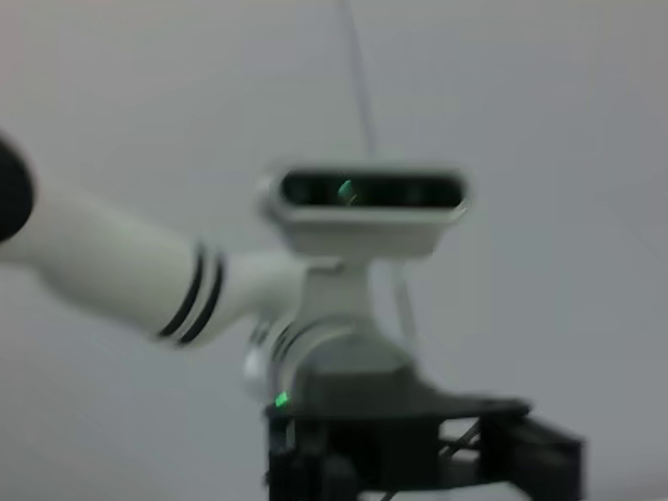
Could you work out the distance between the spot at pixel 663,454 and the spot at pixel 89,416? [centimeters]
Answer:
47.5 cm
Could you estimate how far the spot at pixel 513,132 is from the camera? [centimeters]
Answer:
82.8 cm
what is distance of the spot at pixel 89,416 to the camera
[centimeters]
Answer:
82.0 cm
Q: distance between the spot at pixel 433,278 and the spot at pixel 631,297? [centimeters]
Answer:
16.5 cm
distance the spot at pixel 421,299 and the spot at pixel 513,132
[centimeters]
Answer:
15.2 cm
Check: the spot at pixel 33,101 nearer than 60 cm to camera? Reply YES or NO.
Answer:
NO
